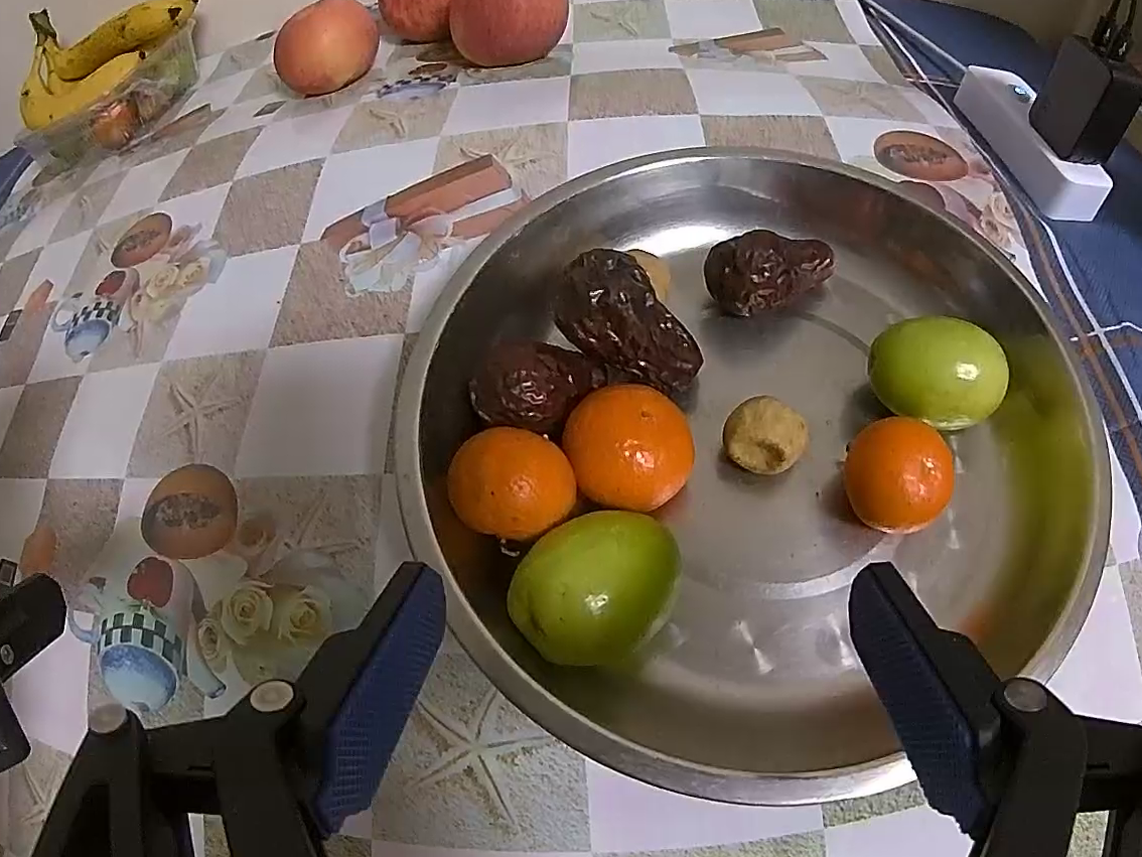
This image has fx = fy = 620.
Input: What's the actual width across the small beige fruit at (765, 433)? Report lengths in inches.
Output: about 1.0 inches
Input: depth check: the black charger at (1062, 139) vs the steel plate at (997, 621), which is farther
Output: the black charger
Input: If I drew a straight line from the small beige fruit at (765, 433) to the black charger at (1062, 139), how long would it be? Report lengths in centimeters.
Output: about 25.1 centimeters
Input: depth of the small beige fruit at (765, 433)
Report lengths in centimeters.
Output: about 18.6 centimeters
